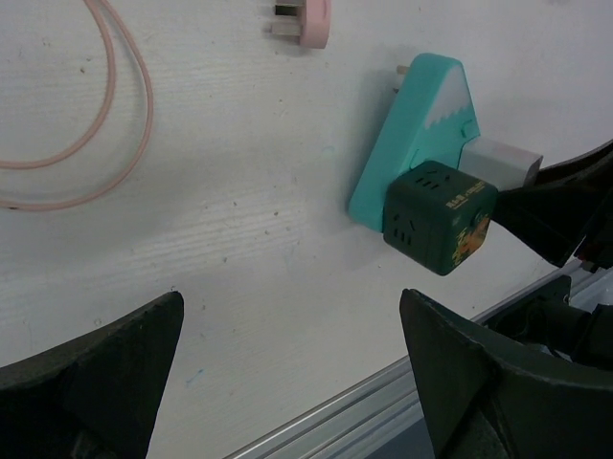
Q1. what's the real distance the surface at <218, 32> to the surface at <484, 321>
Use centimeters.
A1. 43.5 cm.

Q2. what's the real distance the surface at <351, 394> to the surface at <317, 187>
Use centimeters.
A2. 20.5 cm.

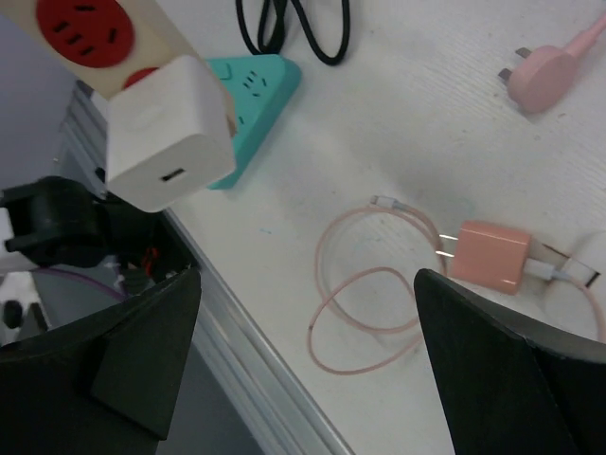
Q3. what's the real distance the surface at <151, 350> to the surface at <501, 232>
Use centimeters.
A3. 21.7 cm.

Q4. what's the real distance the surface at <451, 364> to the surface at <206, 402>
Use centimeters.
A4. 39.4 cm.

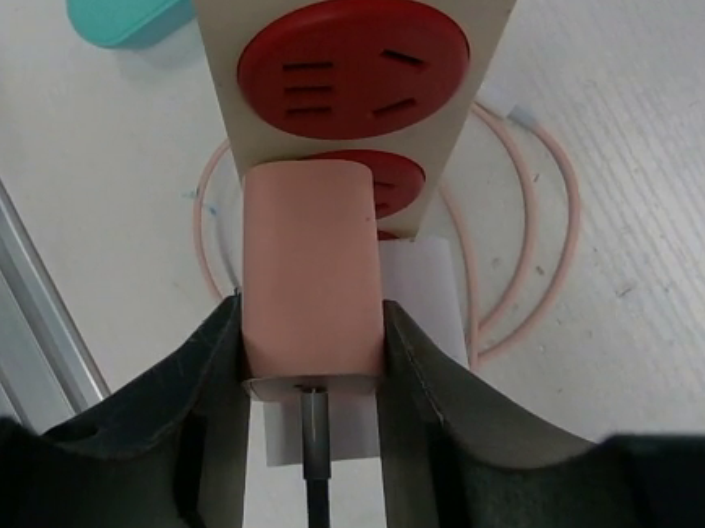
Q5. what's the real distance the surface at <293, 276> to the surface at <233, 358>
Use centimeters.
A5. 1.9 cm.

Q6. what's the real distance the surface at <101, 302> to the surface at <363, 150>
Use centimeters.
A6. 18.9 cm.

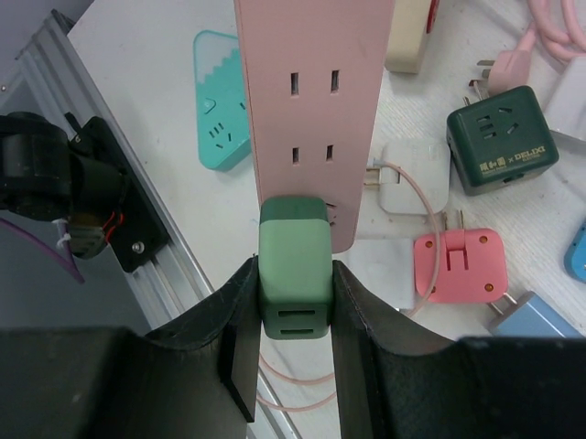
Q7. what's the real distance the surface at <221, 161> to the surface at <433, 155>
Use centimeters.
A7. 19.6 cm.

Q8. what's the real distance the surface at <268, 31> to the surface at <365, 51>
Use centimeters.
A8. 2.8 cm.

